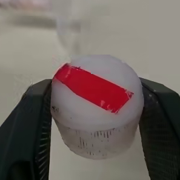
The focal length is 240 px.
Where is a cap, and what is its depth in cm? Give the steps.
Position in the image: (96, 104)
Opposite edges: (51, 93), (142, 93)
Size in the image = 142 - 51 = 91 px
Actual size ≈ 3.1 cm
Distance from the camera = focal length * actual size / size in the image = 240 * 3.1 / 91 = 8.2 cm
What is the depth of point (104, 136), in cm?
7.7
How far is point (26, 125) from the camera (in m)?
0.07
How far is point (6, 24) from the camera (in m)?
0.24
